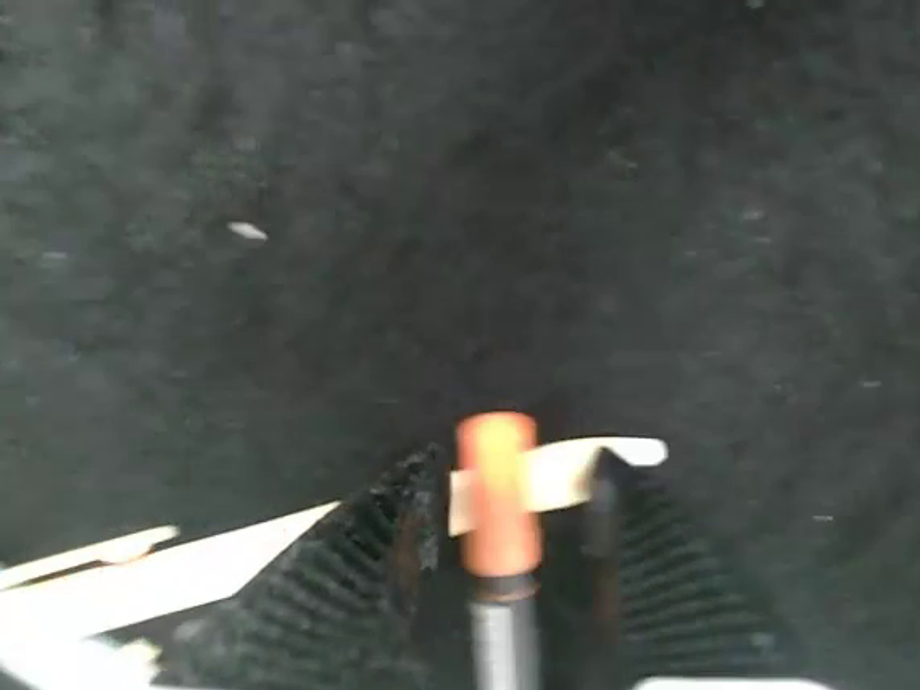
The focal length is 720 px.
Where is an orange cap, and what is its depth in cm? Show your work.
Pixel: (503, 540)
Opposite edges: (496, 413), (503, 575)
Size in pixels = √((503 − 496)² + (575 − 413)²) = 162 px
True size ≈ 2.8 cm
Depth = focal length × true size ÷ size in pixels = 720 × 2.8 ÷ 162 = 12.4 cm
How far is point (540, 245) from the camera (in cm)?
11.8
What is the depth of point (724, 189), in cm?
11.7
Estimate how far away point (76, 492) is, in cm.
13.1
